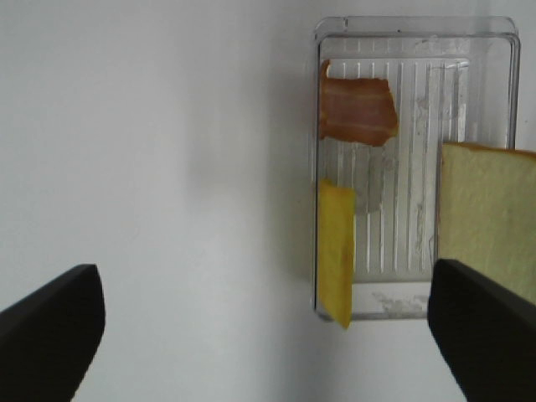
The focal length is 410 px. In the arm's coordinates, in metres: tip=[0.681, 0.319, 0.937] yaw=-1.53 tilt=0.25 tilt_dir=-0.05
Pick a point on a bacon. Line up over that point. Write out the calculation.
Bacon: at (358, 113)
Spot straight below the gripper: (255, 192)
Gap right in the image: about 0.079 m
Gap up in the image: about 0.063 m
Image right, in the arm's axes = (cos(yaw), sin(yaw)) = (cos(-1.53), sin(-1.53)) = (0.041, -0.999)
Image up, in the arm's axes = (-sin(yaw), cos(yaw)) = (0.999, 0.041)
Move = gap right * image right + gap up * image up = 0.079 * (0.041, -0.999) + 0.063 * (0.999, 0.041) = (0.066, -0.076) m
Target = tip + move = (0.681, 0.319) + (0.066, -0.076) = (0.747, 0.243) m
Length of the move = sqrt(0.066^2 + (-0.076)^2) = 0.101 m
Lined up already (within 0.02 m)? 0.101 >= 0.02, so no
